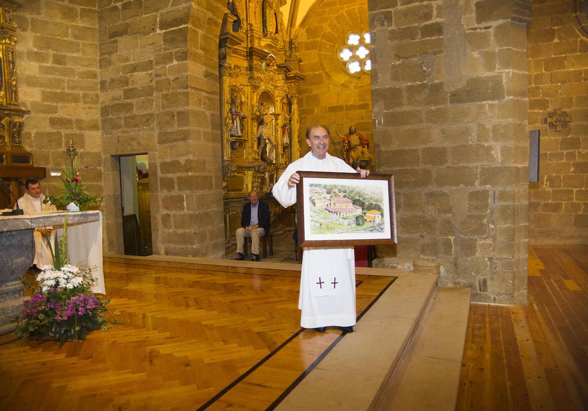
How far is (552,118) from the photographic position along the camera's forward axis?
34.6 ft

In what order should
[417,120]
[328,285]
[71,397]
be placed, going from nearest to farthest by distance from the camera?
[71,397]
[328,285]
[417,120]

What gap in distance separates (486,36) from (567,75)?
6.12 m

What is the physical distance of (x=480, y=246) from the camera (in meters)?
5.86

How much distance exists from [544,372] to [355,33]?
36.7 ft

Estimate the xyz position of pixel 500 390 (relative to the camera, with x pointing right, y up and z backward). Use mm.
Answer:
(1614, -1449, -3539)

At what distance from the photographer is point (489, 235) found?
5812 millimetres

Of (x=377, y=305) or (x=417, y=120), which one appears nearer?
(x=377, y=305)

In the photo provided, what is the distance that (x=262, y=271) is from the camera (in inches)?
257

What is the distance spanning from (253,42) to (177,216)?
470 cm

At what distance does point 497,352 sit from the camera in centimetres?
428

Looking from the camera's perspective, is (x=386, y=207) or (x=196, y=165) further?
(x=196, y=165)

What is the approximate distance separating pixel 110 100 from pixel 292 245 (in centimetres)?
490

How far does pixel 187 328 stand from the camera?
4.13m

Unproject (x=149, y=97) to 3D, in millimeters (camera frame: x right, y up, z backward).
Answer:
(-2590, 1941, -8102)

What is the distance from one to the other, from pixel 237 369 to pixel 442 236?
3792 mm

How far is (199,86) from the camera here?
25.9 ft

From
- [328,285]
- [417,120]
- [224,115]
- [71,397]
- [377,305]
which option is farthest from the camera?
[224,115]

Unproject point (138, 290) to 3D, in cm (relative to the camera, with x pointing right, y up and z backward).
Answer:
(-190, -104, -556)

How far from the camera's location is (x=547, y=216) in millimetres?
10719

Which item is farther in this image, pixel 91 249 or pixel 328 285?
pixel 91 249

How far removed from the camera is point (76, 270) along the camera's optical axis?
13.3 feet

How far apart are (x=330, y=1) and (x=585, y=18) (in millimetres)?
6355
